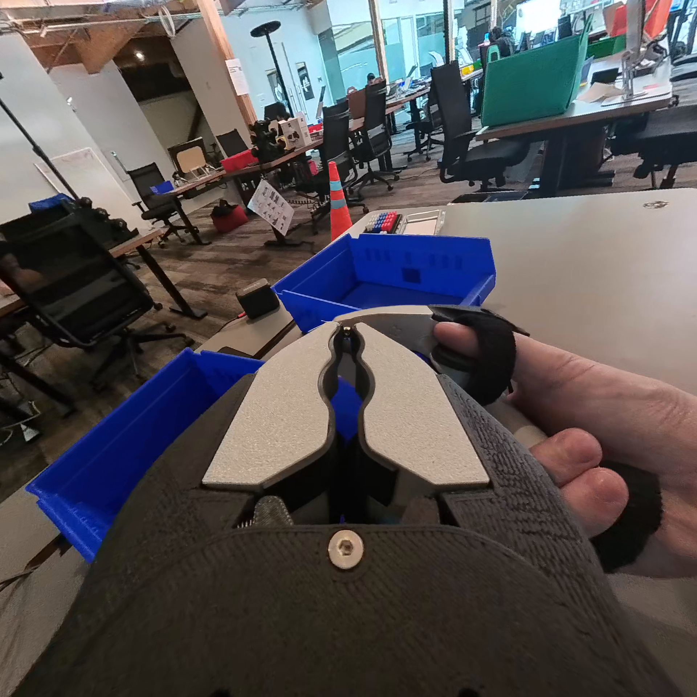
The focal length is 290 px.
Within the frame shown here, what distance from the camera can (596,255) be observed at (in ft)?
1.609

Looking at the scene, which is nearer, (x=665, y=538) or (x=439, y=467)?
(x=439, y=467)

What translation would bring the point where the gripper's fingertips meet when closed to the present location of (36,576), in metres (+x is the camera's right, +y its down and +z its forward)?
(-0.349, 0.265, 0.184)

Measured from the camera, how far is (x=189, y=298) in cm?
277.0

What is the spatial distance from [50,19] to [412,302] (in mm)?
6722

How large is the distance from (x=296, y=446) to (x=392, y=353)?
0.049 meters

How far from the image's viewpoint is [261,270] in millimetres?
2830

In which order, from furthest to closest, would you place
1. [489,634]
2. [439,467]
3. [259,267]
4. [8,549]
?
[259,267]
[8,549]
[439,467]
[489,634]

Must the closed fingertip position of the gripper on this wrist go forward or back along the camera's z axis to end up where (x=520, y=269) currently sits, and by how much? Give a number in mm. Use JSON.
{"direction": "forward", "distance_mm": 375}

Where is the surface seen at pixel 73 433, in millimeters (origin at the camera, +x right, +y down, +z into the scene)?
(-1601, 497, 1701)

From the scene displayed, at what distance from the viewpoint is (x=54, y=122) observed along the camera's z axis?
4.594 m

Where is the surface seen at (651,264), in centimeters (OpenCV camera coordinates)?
(45.5, -12.6, 44.0)

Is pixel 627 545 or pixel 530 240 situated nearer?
pixel 627 545

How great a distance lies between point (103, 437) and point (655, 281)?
29.46 inches

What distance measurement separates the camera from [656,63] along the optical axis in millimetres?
1680

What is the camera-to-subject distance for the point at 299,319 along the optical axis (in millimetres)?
518

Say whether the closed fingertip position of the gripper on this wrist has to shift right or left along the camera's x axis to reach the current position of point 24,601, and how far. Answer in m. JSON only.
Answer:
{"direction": "left", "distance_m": 0.343}

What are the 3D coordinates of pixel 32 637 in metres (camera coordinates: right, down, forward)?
(-0.305, 0.279, 0.282)

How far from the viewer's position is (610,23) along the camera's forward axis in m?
2.629

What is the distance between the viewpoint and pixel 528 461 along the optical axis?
0.068 metres

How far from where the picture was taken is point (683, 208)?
1.724 ft

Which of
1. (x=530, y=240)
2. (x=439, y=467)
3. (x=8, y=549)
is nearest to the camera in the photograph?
(x=439, y=467)

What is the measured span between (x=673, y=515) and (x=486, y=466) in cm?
10.8

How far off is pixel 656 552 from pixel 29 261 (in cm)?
216.3

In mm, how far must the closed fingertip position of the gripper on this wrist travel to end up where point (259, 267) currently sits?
3018

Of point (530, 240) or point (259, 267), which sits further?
point (259, 267)

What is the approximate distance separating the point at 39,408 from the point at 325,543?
292.0 cm
